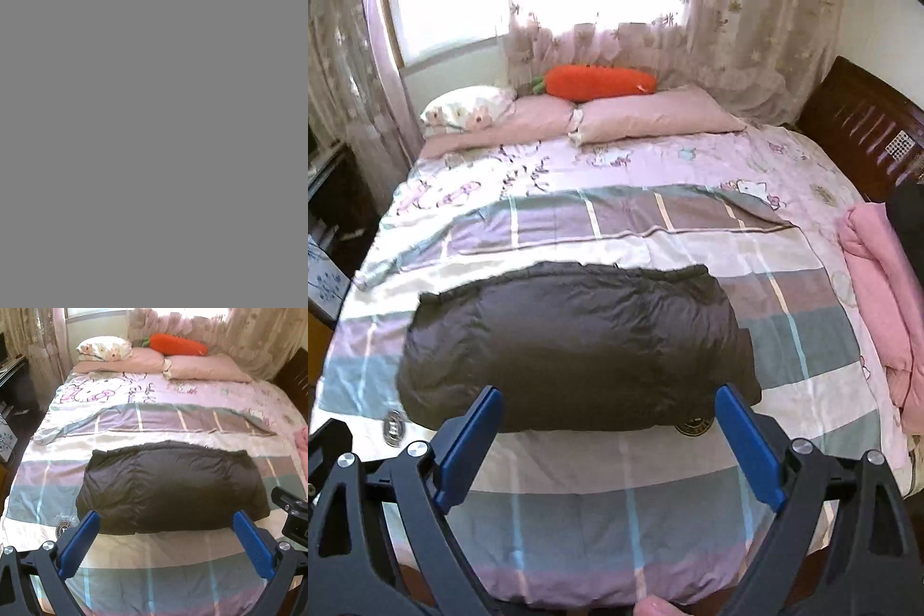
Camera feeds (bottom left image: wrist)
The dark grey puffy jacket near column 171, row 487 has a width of 29 cm.
